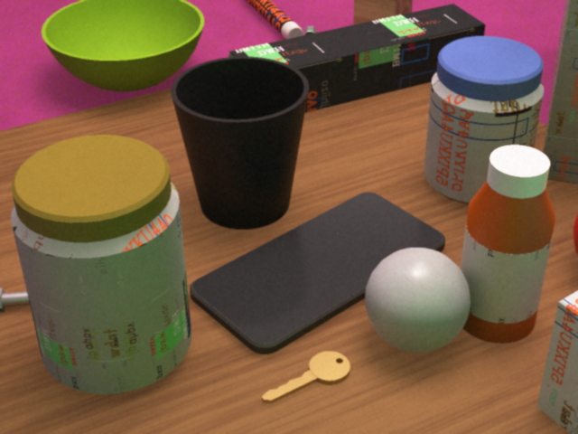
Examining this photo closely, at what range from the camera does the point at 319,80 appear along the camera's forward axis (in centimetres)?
72.4

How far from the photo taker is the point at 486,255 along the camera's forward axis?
495mm

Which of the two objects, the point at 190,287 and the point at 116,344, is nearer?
the point at 116,344

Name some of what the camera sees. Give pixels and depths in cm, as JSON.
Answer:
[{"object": "jar", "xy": [103, 262], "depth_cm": 43.9}, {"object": "phone", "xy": [309, 271], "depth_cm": 56.4}]

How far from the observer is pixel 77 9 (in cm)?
79.8

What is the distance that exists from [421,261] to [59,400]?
0.665ft

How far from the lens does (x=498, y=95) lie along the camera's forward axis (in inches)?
22.81

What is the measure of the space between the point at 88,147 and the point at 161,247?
0.067 meters

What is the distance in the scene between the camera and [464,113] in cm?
59.0

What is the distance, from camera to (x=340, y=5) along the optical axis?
2.959 ft

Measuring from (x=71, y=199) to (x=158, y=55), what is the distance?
0.302m

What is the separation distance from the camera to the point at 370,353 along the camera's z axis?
51.9 cm

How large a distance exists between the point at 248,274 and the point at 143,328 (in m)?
0.106

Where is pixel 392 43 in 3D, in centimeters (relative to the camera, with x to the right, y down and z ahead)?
(8.1, -13.5, 73.7)

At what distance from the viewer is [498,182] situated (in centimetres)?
47.8

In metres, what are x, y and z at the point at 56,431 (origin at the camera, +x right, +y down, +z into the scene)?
(-0.117, 0.108, 0.476)

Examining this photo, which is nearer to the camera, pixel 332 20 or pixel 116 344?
pixel 116 344

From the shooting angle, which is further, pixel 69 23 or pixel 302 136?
pixel 69 23
